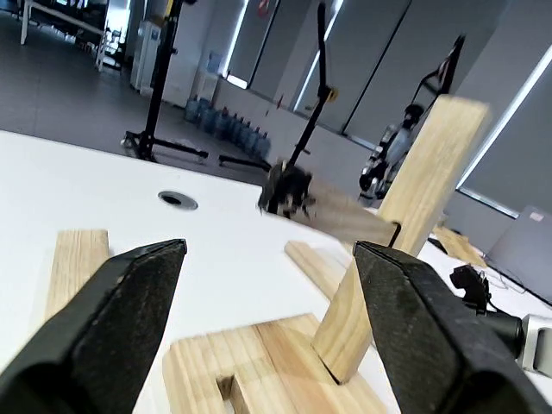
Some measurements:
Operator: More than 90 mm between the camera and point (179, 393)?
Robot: yes
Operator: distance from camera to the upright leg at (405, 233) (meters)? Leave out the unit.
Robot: 0.200
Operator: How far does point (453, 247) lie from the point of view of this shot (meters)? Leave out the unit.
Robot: 0.854
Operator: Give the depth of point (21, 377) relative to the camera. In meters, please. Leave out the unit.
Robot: 0.040
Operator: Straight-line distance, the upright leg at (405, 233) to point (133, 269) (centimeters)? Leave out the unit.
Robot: 19.1
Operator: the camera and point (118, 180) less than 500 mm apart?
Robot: yes
